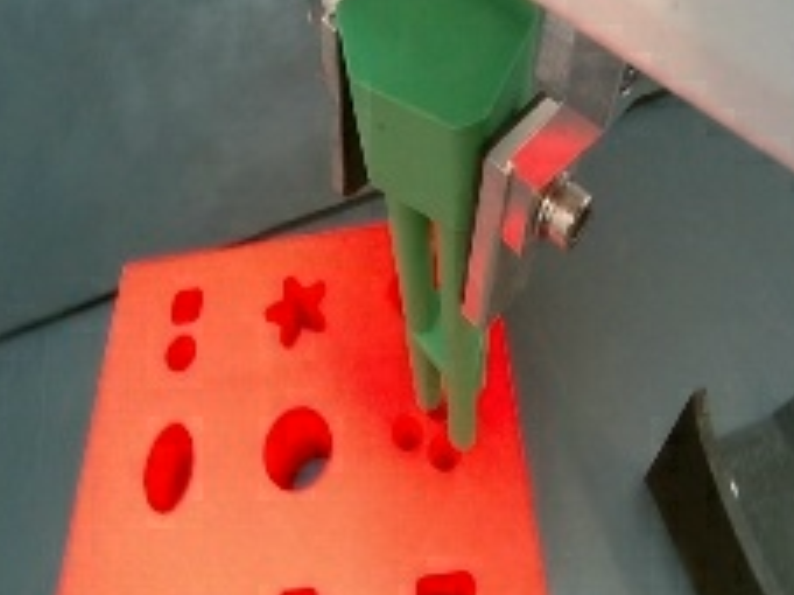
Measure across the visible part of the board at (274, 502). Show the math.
Physical size: about 23.1 cm
Edge pixels: (75, 502), (529, 502)
Size in pixels = 529 - 75 = 454 px
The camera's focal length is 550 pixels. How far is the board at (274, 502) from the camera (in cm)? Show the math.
Distance = focal length * physical size / size in pixels = 550 * 23.1 / 454 = 28.0 cm
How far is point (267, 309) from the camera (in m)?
0.32
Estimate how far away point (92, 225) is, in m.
0.39
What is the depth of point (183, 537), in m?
0.27
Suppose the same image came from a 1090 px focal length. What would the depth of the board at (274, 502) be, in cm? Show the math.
Distance = focal length * physical size / size in pixels = 1090 * 23.1 / 454 = 55.5 cm
